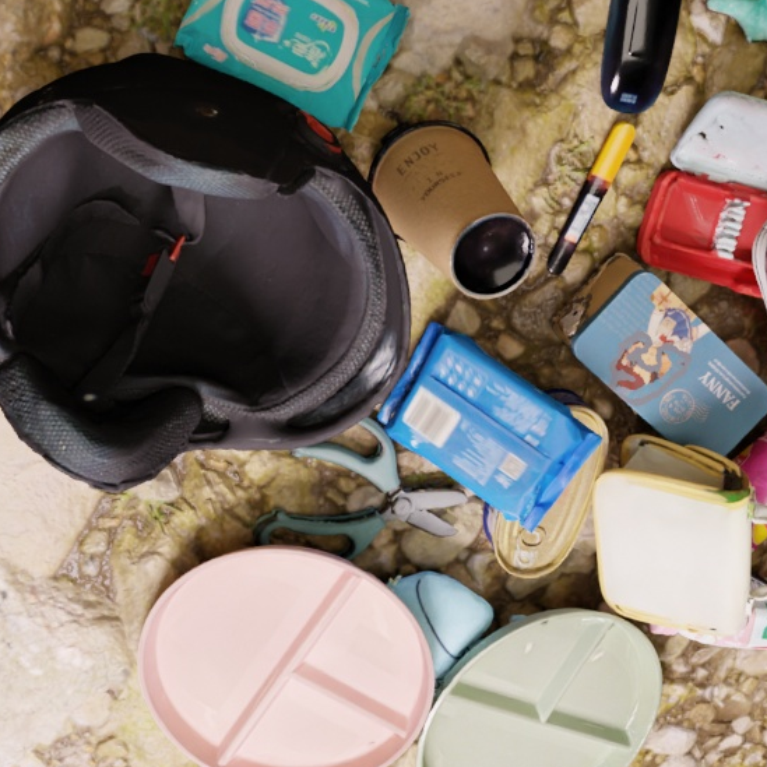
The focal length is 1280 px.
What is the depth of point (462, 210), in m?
0.82
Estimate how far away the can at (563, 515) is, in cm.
101.1
